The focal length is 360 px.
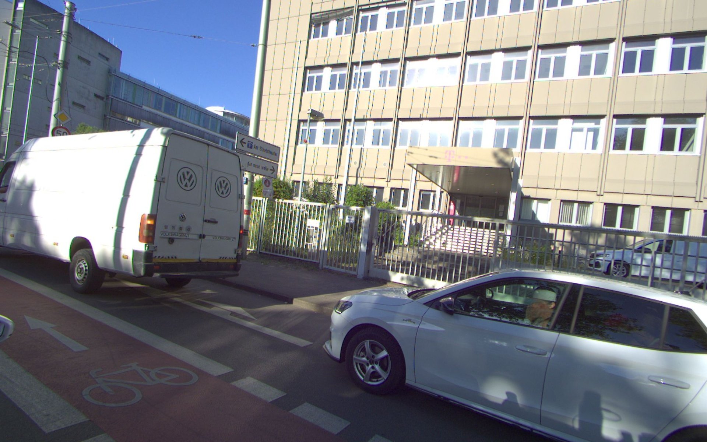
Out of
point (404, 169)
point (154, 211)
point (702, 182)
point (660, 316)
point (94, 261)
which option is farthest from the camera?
point (404, 169)

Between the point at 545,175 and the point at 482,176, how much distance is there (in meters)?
8.36

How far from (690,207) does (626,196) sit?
9.85 ft

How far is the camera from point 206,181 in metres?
5.89

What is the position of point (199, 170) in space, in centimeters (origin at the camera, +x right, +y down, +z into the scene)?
(-248, -93, 579)

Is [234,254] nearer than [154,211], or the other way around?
[154,211]

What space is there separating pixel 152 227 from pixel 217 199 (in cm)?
122

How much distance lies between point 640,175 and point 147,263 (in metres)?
26.3

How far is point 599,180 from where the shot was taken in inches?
889

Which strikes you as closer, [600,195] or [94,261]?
[94,261]

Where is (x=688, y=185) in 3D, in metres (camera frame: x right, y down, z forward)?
(18.98, -2.50, 20.69)

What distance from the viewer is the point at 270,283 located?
8532 mm

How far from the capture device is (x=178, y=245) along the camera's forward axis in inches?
217

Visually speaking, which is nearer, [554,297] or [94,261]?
[554,297]

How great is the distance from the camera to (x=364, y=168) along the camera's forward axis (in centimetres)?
2961

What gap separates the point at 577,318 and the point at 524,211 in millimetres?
24153

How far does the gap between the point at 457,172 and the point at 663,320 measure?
16039 millimetres

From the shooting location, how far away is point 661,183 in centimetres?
2124

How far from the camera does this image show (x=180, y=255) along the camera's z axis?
18.2 feet

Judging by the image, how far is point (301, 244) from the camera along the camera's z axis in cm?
1378

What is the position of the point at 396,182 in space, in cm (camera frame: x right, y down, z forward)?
(320, -363, 2833)

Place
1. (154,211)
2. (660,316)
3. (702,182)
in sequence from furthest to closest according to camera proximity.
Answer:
(702,182) > (154,211) > (660,316)

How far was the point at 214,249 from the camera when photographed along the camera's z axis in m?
6.07
